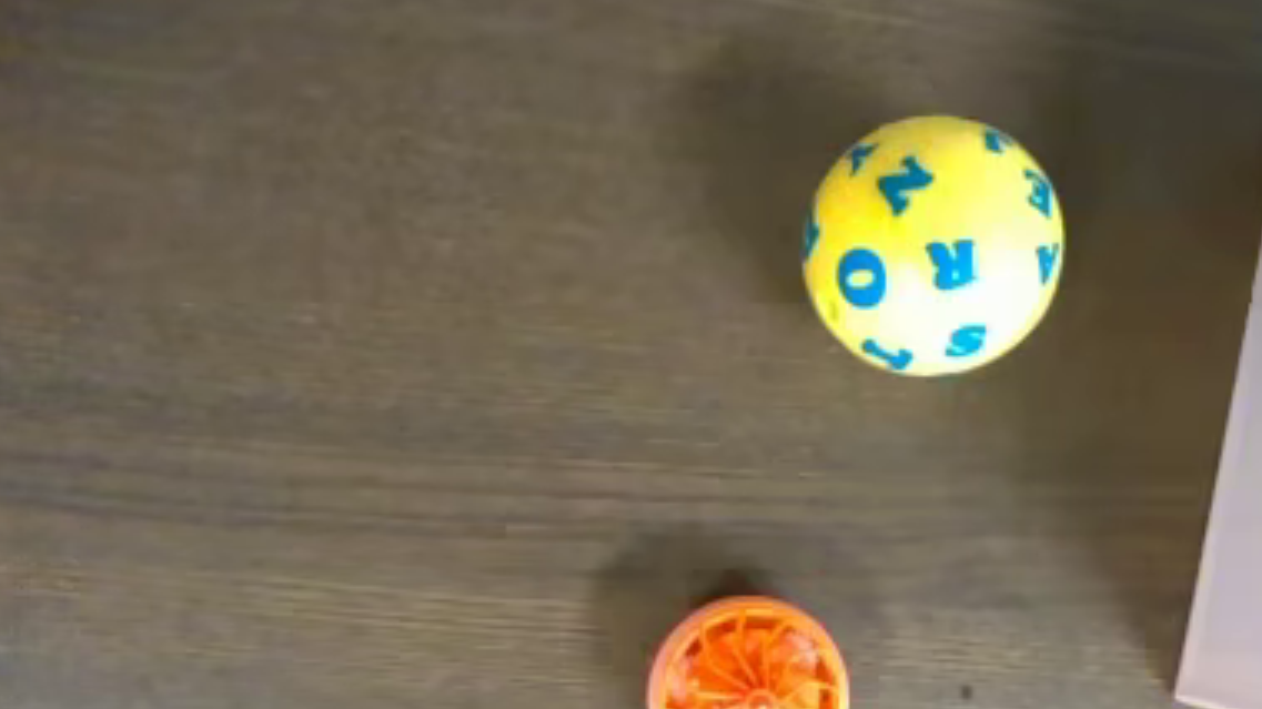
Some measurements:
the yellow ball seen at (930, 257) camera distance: 25.2 cm.
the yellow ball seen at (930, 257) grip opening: 6.1 cm.
